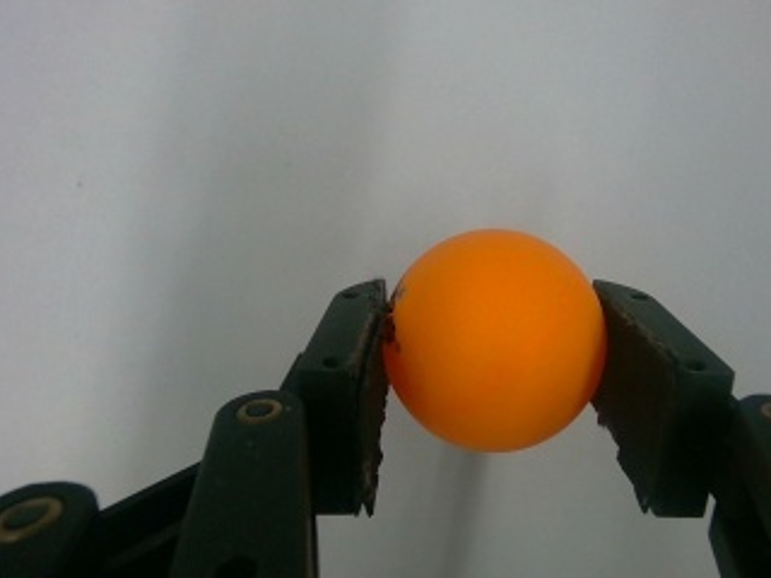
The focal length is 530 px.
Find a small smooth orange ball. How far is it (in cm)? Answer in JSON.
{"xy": [495, 343], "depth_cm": 7.1}
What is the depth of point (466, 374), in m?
0.071
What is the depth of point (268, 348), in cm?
15.9
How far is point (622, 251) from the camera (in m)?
0.155
